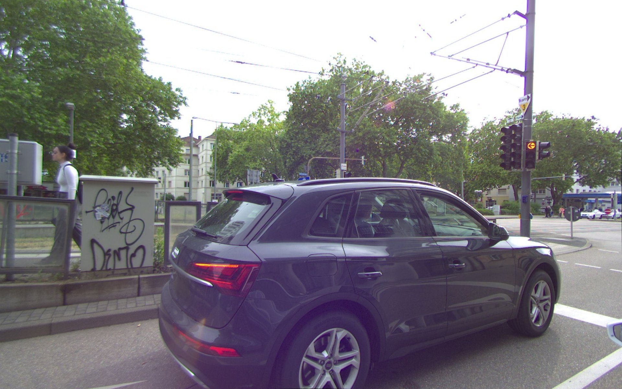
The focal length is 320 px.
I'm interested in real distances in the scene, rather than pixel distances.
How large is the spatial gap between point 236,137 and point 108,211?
62.7 metres

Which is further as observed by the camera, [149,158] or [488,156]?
[488,156]

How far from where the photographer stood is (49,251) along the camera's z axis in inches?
172

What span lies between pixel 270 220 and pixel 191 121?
32.3 metres

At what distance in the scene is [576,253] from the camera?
28.2 feet

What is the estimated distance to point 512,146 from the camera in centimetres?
991

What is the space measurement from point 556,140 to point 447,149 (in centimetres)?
3307

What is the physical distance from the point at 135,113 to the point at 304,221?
33.7 metres

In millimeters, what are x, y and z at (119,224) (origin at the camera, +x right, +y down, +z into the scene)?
(-2492, 344, 4089)

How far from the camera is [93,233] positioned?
13.0 ft

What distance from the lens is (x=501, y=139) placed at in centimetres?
1023

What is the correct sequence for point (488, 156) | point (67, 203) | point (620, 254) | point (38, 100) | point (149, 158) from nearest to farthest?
point (67, 203), point (620, 254), point (38, 100), point (149, 158), point (488, 156)

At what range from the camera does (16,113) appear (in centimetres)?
2200

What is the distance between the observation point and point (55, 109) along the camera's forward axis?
23.2 m

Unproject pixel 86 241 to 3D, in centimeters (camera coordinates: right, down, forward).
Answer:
(-280, 52, 393)

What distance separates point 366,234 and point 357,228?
7.7 inches

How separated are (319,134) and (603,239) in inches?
1419

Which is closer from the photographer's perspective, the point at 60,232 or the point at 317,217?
the point at 317,217

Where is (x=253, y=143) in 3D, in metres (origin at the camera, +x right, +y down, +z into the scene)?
(-10.25, -8.63, 54.17)

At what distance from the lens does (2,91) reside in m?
19.1

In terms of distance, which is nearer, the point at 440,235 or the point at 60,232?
the point at 440,235

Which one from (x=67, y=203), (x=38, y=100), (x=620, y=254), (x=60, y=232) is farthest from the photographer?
(x=38, y=100)

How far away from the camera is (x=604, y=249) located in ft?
32.7
